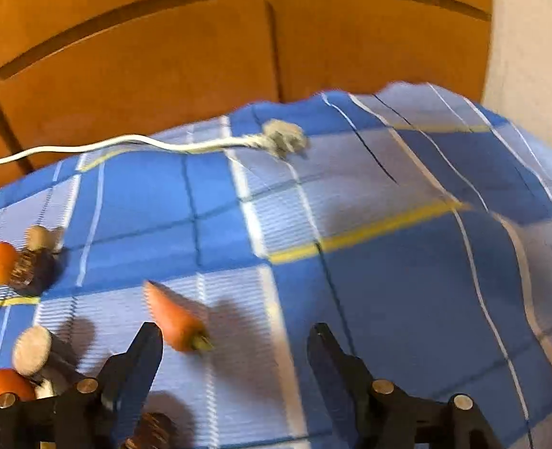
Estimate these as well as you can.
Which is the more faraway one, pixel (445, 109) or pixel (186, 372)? Pixel (445, 109).
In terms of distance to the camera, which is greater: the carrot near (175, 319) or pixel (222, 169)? Pixel (222, 169).
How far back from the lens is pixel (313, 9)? 28.3 centimetres.
